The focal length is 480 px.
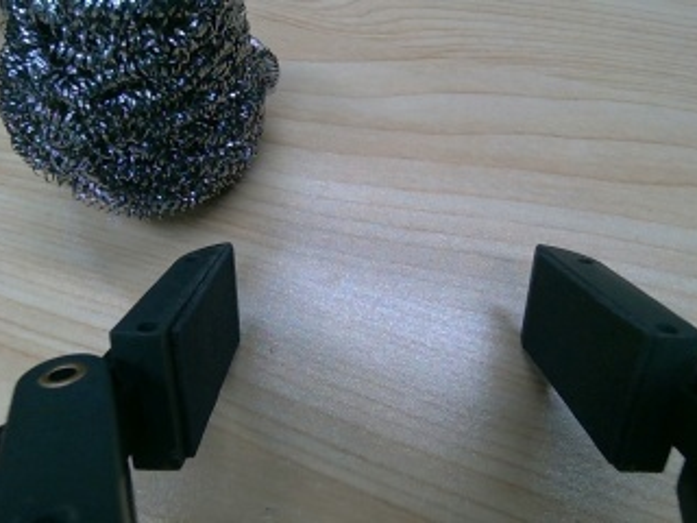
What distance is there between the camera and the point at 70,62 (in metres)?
0.08

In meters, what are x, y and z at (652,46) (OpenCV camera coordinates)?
(0.101, -0.072, 0.158)

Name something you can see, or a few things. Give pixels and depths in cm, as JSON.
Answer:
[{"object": "steel scourer", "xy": [136, 99], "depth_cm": 8.9}]

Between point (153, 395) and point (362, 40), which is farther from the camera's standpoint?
point (362, 40)

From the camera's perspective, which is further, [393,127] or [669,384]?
[393,127]

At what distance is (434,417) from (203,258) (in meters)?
0.06

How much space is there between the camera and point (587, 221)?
124 mm

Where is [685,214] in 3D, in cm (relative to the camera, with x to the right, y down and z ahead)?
(9.0, -1.2, 12.6)

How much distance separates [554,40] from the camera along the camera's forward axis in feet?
0.52

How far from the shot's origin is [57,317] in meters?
0.11

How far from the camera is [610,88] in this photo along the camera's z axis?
0.486 ft

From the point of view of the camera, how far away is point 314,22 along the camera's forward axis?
16.0 cm

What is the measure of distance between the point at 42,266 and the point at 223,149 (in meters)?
0.05

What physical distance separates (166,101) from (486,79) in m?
0.10

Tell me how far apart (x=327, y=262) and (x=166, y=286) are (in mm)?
49

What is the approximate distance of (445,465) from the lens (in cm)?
9.5

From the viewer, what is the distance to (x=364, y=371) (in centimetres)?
10.4
